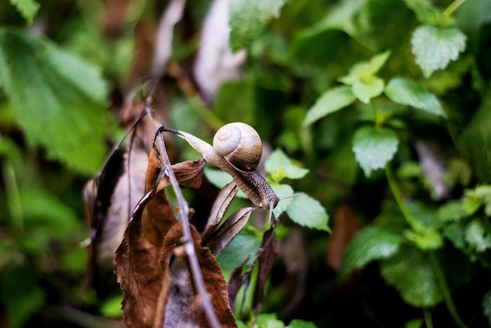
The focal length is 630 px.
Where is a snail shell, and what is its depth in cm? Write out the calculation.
Location: (238, 146)
Edge pixels: (220, 128), (257, 164)
Span in pixels = √((257 - 220)² + (164 - 128)²) = 52 px
True span ≈ 1.9 cm
Depth = focal length · true span / span in pixels = 630 · 1.9 / 52 = 23.0 cm
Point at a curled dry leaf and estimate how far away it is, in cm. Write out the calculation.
Location: (112, 206)
Edge pixels: (87, 286), (136, 143)
Span in pixels = √((136 - 87)² + (286 - 143)²) = 151 px
True span ≈ 6.5 cm
Depth = focal length · true span / span in pixels = 630 · 6.5 / 151 = 27.1 cm
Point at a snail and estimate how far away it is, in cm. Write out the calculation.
Location: (237, 159)
Edge pixels: (168, 128), (278, 202)
Span in pixels = √((278 - 168)² + (202 - 128)²) = 133 px
True span ≈ 5.1 cm
Depth = focal length · true span / span in pixels = 630 · 5.1 / 133 = 24.2 cm
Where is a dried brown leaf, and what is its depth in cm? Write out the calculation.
Location: (264, 266)
Edge pixels: (256, 314), (273, 227)
Span in pixels = √((273 - 256)² + (314 - 227)²) = 89 px
True span ≈ 3.4 cm
Depth = focal length · true span / span in pixels = 630 · 3.4 / 89 = 24.1 cm
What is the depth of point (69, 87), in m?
0.339
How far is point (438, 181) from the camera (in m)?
0.307
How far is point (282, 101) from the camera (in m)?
0.368
